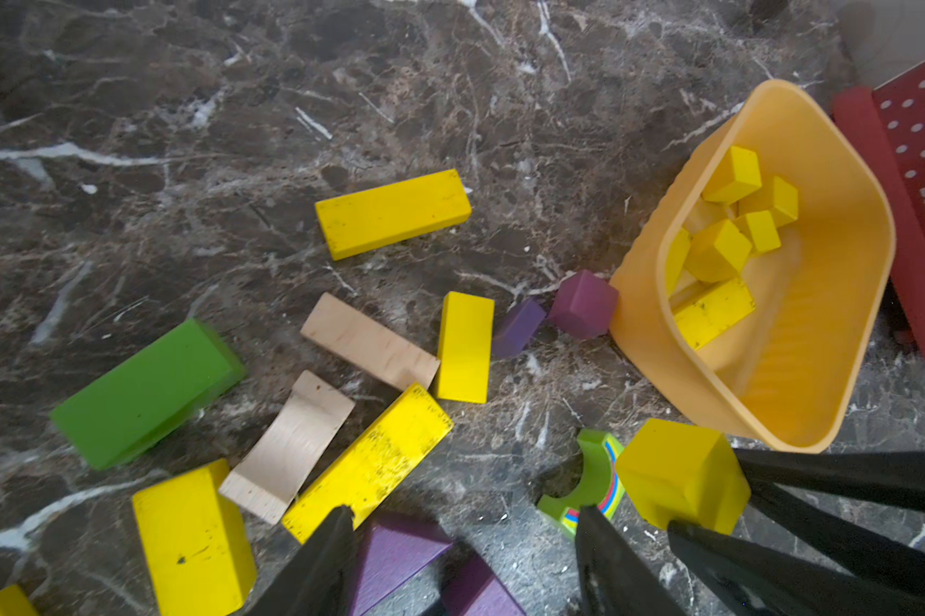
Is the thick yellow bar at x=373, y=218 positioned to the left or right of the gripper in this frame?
The thick yellow bar at x=373, y=218? left.

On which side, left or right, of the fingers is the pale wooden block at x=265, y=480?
My answer: left.

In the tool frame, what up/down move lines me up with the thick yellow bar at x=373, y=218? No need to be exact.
The up/down move of the end effector in its own frame that lines it up with the thick yellow bar at x=373, y=218 is 4 cm up.

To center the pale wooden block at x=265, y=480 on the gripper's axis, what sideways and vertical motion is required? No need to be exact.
It's 9 cm to the left and 5 cm down.

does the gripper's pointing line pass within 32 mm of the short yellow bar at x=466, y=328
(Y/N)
Y

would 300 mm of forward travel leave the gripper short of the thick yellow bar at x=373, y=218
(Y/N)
N

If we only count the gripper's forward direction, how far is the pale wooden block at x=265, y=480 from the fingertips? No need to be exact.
6 cm in the pointing direction.

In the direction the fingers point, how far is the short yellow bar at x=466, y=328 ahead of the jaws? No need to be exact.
It's 13 cm.

